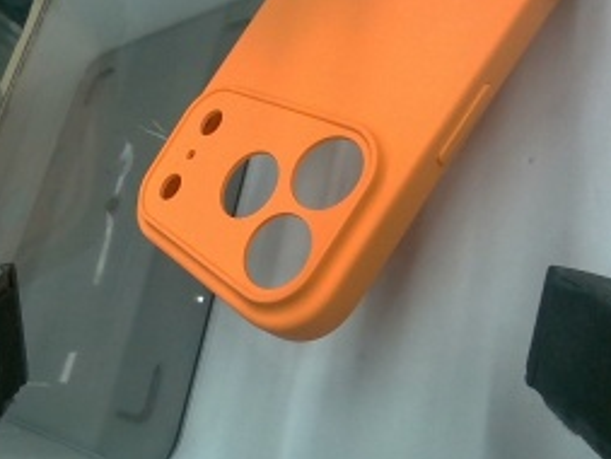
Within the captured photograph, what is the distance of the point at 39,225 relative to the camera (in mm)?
288

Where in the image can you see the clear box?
(68, 235)

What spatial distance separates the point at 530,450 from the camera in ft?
0.435

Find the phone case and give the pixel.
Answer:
(346, 117)

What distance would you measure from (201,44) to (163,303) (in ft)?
0.457

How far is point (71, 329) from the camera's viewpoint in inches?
9.34

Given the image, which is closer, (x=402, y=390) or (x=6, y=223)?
(x=402, y=390)

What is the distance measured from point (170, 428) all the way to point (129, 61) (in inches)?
8.56

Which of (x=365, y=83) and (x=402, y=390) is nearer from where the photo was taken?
(x=365, y=83)

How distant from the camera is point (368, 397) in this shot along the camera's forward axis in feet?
0.513

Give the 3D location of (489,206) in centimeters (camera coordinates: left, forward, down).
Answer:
(-5.2, 16.2, -0.6)

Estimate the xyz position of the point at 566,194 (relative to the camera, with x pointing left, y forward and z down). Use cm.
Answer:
(-6.9, 15.3, -0.9)

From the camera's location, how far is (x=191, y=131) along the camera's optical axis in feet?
0.469

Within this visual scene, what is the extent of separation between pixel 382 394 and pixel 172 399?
81mm

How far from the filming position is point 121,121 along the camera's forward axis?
0.283 m

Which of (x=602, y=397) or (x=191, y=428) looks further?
(x=191, y=428)

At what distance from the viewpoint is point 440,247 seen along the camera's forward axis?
16.4 centimetres

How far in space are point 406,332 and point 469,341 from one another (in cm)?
1.8

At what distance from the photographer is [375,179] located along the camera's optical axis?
10.9 centimetres
